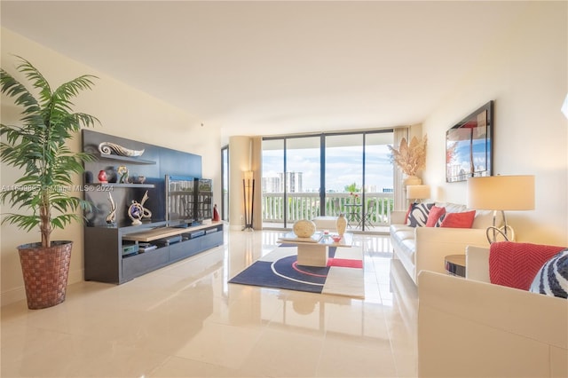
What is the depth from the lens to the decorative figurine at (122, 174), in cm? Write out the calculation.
Edges: (122, 165), (123, 183)
Physical size across the line of sight ≈ 23.2 cm
Size in the image = √((123 - 122)² + (183 - 165)²) = 18 px
Focal length ≈ 260 px
Depth = focal length · physical size / size in the image = 260 · 23.2 / 18 = 335.1 cm
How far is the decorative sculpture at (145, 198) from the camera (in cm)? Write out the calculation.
Edges: (145, 191), (149, 218)
Physical size across the line of sight ≈ 39.8 cm
Size in the image = √((149 - 145)² + (218 - 191)²) = 27 px
Depth = focal length · physical size / size in the image = 260 · 39.8 / 27 = 383.3 cm
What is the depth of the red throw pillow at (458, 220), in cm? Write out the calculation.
Edges: (443, 219), (474, 219)
Physical size across the line of sight ≈ 30.6 cm
Size in the image = 474 - 443 = 31 px
Depth = focal length · physical size / size in the image = 260 · 30.6 / 31 = 256.6 cm
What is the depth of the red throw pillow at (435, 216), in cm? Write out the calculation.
Edges: (439, 206), (431, 227)
Physical size across the line of sight ≈ 28.5 cm
Size in the image = √((439 - 431)² + (227 - 206)²) = 22 px
Depth = focal length · physical size / size in the image = 260 · 28.5 / 22 = 336.8 cm
